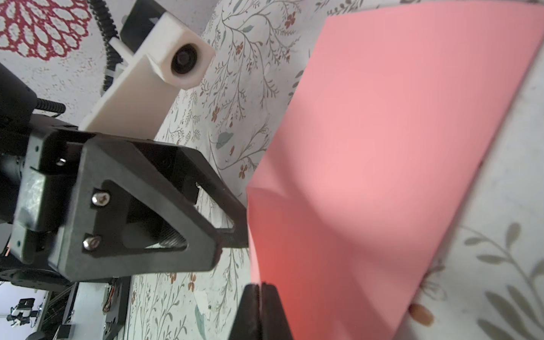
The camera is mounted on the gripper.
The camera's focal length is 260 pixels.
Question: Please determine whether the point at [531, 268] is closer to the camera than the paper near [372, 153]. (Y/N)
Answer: Y.

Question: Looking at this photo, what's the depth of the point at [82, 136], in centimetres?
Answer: 13.3 cm from the camera.

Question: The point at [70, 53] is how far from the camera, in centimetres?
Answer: Roughly 46.4 cm.

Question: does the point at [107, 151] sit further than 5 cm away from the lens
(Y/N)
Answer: Y.

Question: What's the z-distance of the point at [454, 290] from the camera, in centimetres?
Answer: I'd estimate 8.8 cm.

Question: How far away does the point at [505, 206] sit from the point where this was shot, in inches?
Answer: Estimated at 3.2 in.

